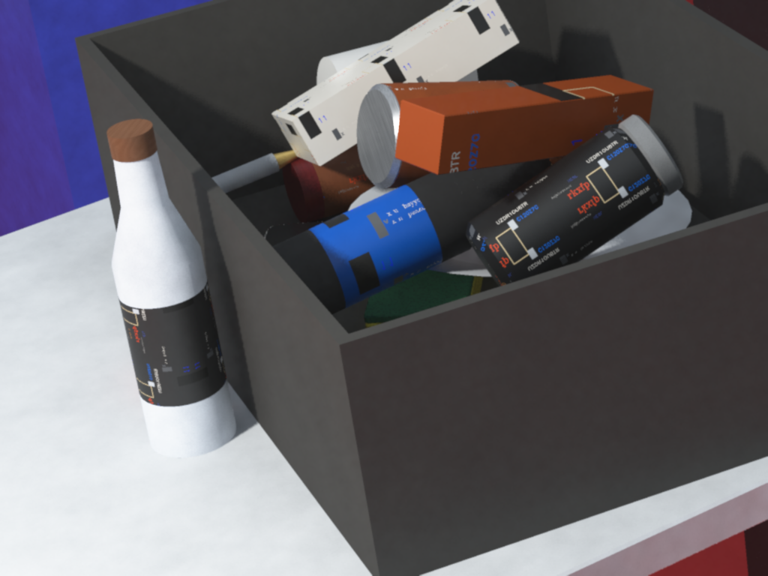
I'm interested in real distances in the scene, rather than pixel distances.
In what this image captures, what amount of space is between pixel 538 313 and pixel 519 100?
0.804ft

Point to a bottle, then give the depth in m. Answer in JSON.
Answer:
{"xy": [166, 306], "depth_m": 1.672}

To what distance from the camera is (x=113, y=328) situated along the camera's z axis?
191.0 centimetres

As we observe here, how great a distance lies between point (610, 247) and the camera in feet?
6.032

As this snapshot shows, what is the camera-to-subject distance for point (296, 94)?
2.062m

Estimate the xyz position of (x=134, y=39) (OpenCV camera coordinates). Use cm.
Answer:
(-19.5, -19.4, 199.3)

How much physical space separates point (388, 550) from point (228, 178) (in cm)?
51.2

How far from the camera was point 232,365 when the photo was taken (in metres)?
1.777

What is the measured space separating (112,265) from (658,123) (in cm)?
49.1

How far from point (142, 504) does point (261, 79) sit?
0.484 metres

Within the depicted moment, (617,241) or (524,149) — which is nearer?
(524,149)

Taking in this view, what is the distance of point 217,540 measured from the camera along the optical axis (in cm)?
162.5

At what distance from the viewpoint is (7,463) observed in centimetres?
175.3

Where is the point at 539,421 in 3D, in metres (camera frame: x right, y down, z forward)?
(0.094, 0.081, 1.544)

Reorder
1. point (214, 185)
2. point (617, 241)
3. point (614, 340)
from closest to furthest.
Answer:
point (614, 340), point (214, 185), point (617, 241)

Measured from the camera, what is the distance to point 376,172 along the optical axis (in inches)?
70.81

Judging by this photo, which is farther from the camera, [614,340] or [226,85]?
[226,85]

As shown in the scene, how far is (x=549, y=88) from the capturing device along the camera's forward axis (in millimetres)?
1754
